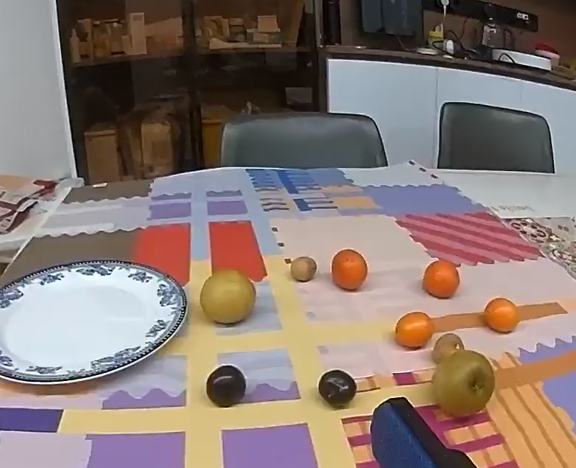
Is the surface at [51, 116] farther from the camera than the surface at [26, 284], or is it the other way around?
Answer: the surface at [51, 116]
Which is farther away in this picture, the surface at [560, 313] or the surface at [155, 91]?
Answer: the surface at [155, 91]
the camera and the surface at [19, 43] less than 0.7 m apart? (yes/no)
Answer: no
Which one is more in the foreground, the surface at [389, 14] or the surface at [193, 360]?
Answer: the surface at [193, 360]
The surface at [26, 284] to the surface at [155, 91], how far?
Answer: 1.14 m
In the actual world, the surface at [389, 14] is how far from the surface at [19, 43]?
Answer: 1.45 m
